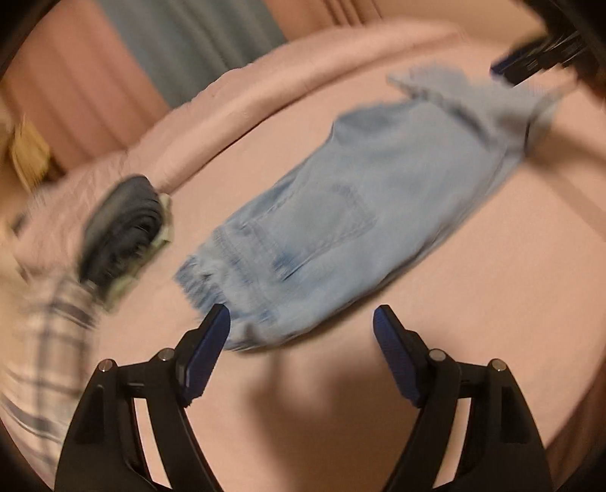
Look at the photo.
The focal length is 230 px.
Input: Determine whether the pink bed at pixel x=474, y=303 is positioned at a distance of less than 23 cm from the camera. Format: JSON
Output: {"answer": true}
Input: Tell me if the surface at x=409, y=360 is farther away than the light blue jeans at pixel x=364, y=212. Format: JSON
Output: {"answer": false}
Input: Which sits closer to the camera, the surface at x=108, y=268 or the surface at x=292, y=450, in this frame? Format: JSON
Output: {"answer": "surface at x=292, y=450"}
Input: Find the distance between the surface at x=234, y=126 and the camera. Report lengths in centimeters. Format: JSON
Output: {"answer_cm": 42.7}
